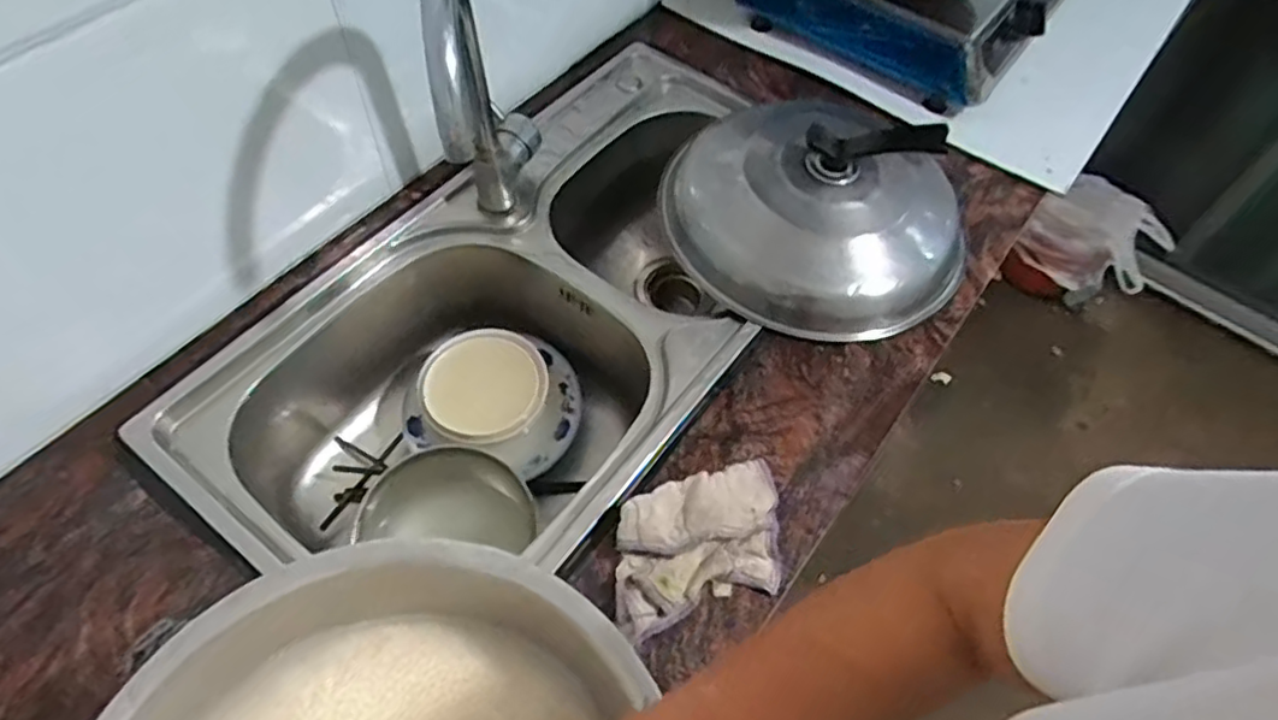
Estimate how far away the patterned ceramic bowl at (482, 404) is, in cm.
85.4
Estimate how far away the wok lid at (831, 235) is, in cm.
79.9
